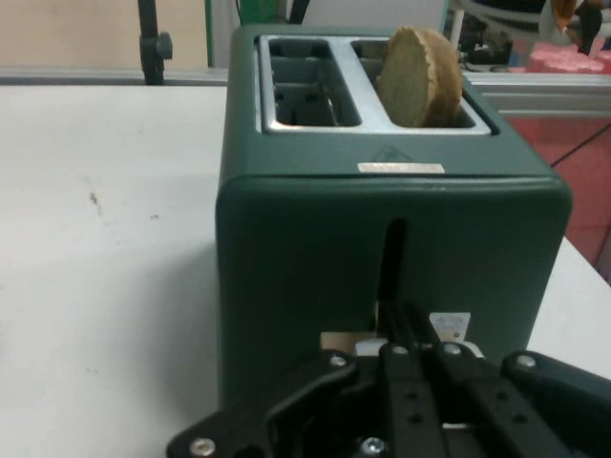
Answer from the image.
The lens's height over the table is 25.2 centimeters.
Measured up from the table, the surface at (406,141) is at 16.1 centimeters.
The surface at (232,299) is 11.4 centimeters above the table.
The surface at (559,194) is 15.6 centimeters above the table.
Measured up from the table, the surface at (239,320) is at 10.4 centimeters.
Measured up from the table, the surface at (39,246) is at 0.0 centimeters.
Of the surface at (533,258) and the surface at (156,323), the surface at (533,258) is higher.
